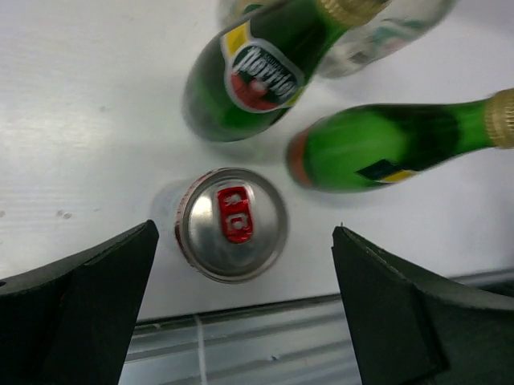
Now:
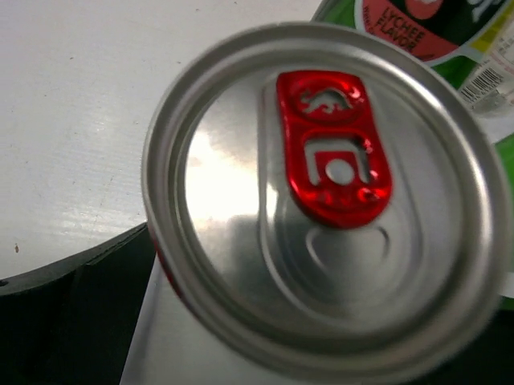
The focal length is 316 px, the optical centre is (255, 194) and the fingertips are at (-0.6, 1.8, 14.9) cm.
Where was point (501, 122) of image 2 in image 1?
[345, 82]
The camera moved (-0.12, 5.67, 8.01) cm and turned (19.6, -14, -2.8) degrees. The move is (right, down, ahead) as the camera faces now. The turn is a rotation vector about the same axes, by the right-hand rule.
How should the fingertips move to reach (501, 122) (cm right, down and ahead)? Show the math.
In image 1: (345, 82)
Lens distortion: small
Without the rotation = (345, 82) rotated by (-19.6, 14, 2.8) degrees = (432, 196)
Parallax in y = 196 - 122 = 74 px
Pixels from centre = 196 - 194 = 2 px
Depth = (focal length * move down - pixels from centre * move ahead) / parallax = (316 * 5.67 - 2 * 8.01) / 74 = (1791.72 - 16.02) / 74 = 1775.7 / 74 = 24.0 cm
Right of the camera ≈ 19.0 cm
Down from the camera ≈ -5.6 cm
From the fingertips = (right, down, depth) - fingertips = (19.0, -5.6, 24.0) - (-0.6, 1.8, 14.9) = (19.6, -7.4, 9.1) cm
Between the fingers? no
